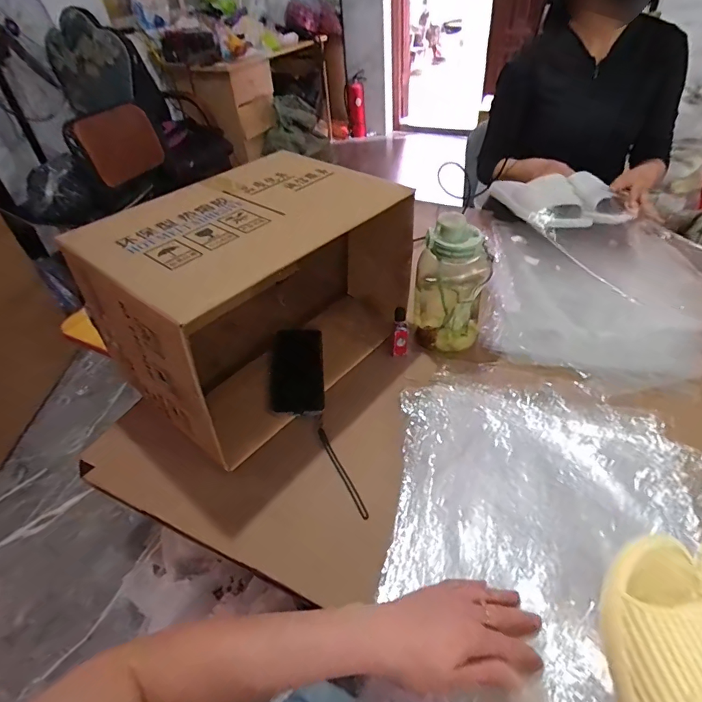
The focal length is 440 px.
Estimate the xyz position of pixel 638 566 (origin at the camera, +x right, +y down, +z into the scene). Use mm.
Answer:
(216, 162, 328)

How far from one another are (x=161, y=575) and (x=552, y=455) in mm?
989

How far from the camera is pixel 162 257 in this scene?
49.4cm

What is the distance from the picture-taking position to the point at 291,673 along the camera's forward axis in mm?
348

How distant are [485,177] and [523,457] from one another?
0.86m

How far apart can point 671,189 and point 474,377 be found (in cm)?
214.9

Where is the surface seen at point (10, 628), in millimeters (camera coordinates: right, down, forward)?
(-847, 691, 1103)

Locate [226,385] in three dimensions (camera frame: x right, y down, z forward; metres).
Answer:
(-0.184, 0.051, 0.651)

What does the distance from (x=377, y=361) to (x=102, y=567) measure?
1033 millimetres

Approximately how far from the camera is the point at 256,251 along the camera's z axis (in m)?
0.51

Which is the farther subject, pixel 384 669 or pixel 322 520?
pixel 322 520

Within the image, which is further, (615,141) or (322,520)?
(615,141)

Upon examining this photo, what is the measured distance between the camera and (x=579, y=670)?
1.309 ft

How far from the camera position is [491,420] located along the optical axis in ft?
1.95

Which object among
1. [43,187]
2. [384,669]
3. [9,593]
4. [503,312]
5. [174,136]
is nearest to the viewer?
[384,669]

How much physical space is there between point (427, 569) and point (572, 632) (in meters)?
0.14

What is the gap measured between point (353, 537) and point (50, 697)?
1.163 ft

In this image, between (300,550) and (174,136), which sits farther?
(174,136)

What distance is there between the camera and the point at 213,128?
2541 millimetres

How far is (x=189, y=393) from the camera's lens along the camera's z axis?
0.49 m

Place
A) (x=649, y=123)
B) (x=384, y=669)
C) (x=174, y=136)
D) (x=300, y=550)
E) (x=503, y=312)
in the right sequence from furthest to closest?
(x=174, y=136) > (x=649, y=123) > (x=503, y=312) > (x=300, y=550) > (x=384, y=669)

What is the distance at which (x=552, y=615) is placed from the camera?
1.425 feet

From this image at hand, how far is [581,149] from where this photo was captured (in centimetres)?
106.1
